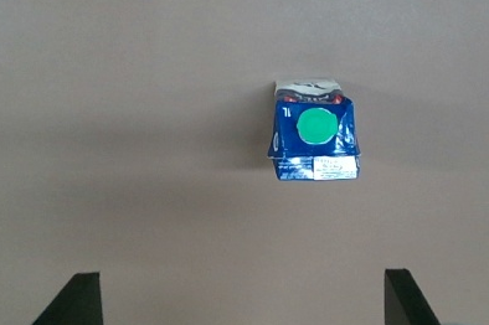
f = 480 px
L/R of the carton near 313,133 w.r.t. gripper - Right
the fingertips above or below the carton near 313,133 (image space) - Below
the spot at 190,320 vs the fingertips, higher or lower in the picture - Lower
